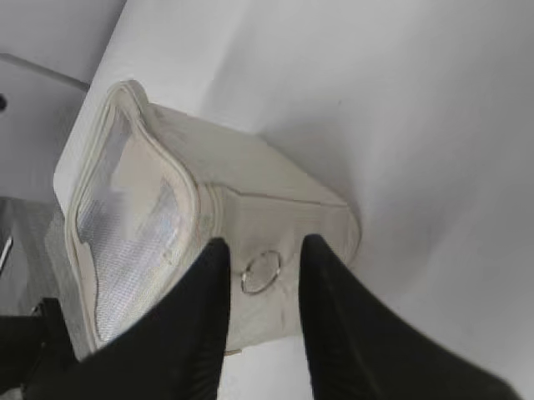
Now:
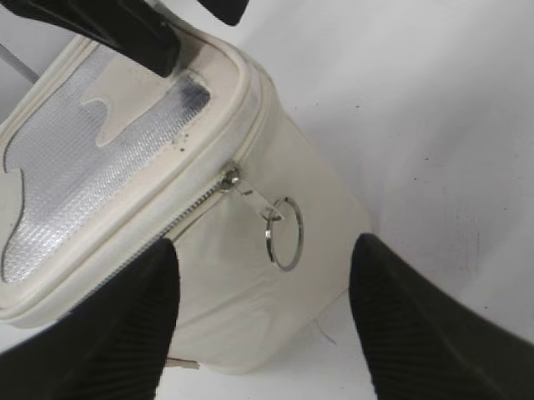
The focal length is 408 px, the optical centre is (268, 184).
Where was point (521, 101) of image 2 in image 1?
[495, 131]
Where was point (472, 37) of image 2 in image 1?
[452, 61]
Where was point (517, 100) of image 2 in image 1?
[491, 130]
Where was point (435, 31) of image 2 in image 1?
[419, 56]
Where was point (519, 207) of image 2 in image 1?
[493, 235]
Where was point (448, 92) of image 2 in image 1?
[433, 122]
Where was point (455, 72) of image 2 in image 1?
[438, 101]
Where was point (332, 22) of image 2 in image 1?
[330, 48]
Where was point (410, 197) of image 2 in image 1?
[408, 223]
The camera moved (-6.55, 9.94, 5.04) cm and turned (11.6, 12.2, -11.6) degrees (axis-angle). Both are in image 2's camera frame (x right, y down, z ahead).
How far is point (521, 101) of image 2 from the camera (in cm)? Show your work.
In image 1: (495, 131)
Lens distortion: small
With the camera's turn undone = (495, 131) rotated by (-11.6, -12.2, 11.6) degrees = (390, 249)
Parallax in y = 249 - 101 = 148 px
Pixels from centre = 249 - 184 = 65 px
Depth = (focal length * move down - pixels from centre * move ahead) / parallax = (408 * 9.94 - 65 * 5.04) / 148 = (4055.52 - 327.6) / 148 = 3727.92 / 148 = 25.2 cm
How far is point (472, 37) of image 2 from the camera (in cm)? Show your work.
In image 1: (452, 61)
Lens distortion: small
With the camera's turn undone = (452, 61) rotated by (-11.6, -12.2, 11.6) degrees = (362, 179)
Parallax in y = 179 - 37 = 142 px
Pixels from centre = 179 - 184 = -5 px
Depth = (focal length * move down - pixels from centre * move ahead) / parallax = (408 * 9.94 - (-5) * 5.04) / 142 = (4055.52 - (-25.2)) / 142 = 4080.72 / 142 = 28.7 cm
